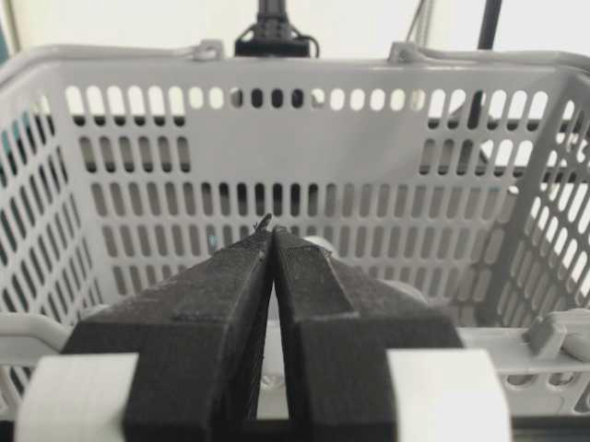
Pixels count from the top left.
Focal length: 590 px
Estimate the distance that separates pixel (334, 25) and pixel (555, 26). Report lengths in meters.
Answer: The distance is about 0.389 meters.
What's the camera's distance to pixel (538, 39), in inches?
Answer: It's about 39.9 inches away.
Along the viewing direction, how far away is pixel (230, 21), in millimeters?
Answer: 956 millimeters.
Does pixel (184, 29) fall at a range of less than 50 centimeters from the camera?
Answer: nope
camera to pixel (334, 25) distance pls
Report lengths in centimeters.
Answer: It's about 95.5 centimeters away.
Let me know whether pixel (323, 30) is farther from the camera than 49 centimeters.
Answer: yep
